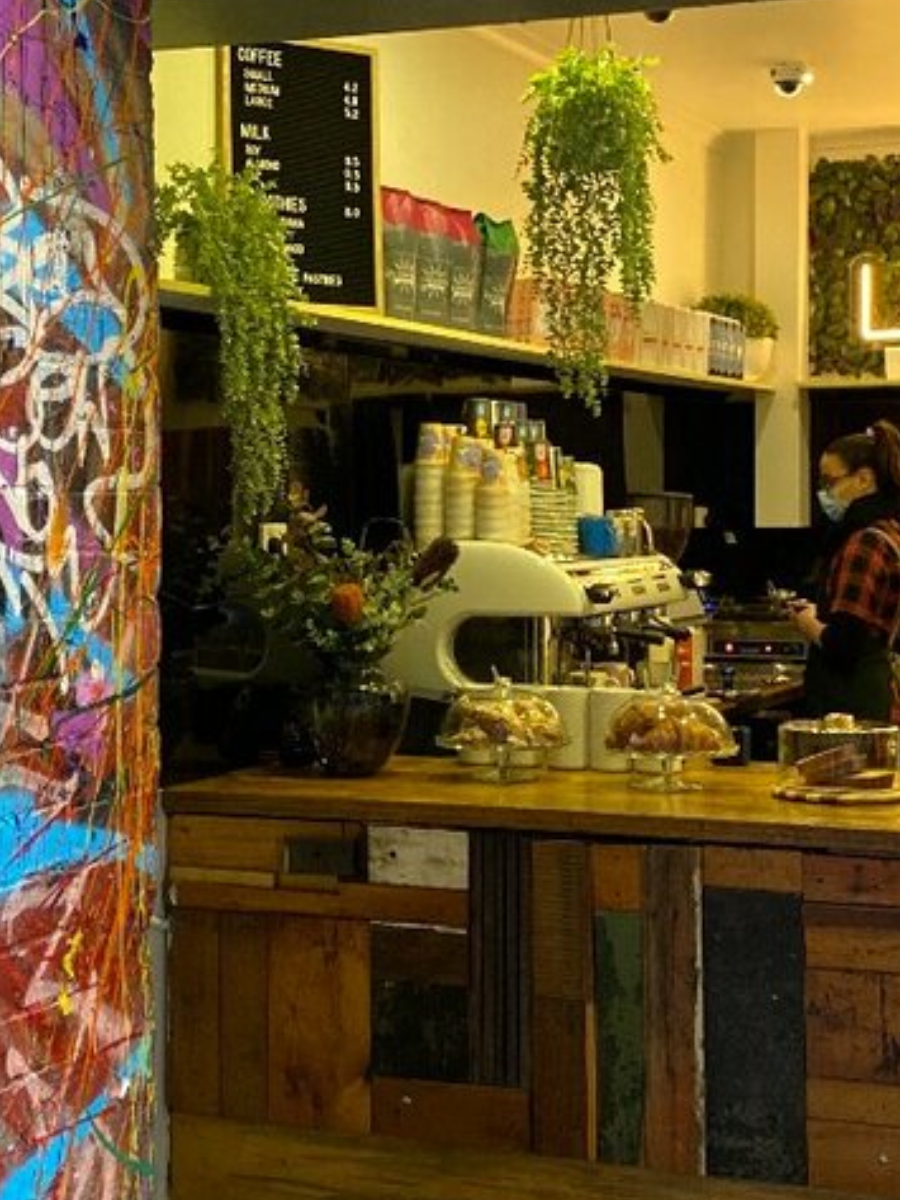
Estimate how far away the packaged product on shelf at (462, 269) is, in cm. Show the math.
Opposite edges: (464, 210), (466, 329)
Physical span ≈ 34.6 cm
Apparent span = sqrt((466 - 464)^2 + (329 - 210)^2) = 119 px
Focal length ≈ 2130 px
Depth = focal length * physical span / apparent span = 2130 * 34.6 / 119 = 619.3 cm
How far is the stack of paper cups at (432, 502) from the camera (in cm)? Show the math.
Opposite edges: (430, 459), (427, 543)
Physical span ≈ 23.4 cm
Apparent span = sqrt((430 - 427)^2 + (543 - 459)^2) = 84 px
Depth = focal length * physical span / apparent span = 2130 * 23.4 / 84 = 593.4 cm
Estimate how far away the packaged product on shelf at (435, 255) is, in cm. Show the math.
Opposite edges: (434, 202), (433, 322)
Physical span ≈ 34.2 cm
Apparent span = sqrt((434 - 433)^2 + (322 - 202)^2) = 120 px
Depth = focal length * physical span / apparent span = 2130 * 34.2 / 120 = 607.0 cm
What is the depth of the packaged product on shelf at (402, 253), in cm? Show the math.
Opposite edges: (401, 189), (402, 319)
Physical span ≈ 35.9 cm
Apparent span = sqrt((402 - 401)^2 + (319 - 189)^2) = 130 px
Depth = focal length * physical span / apparent span = 2130 * 35.9 / 130 = 588.2 cm
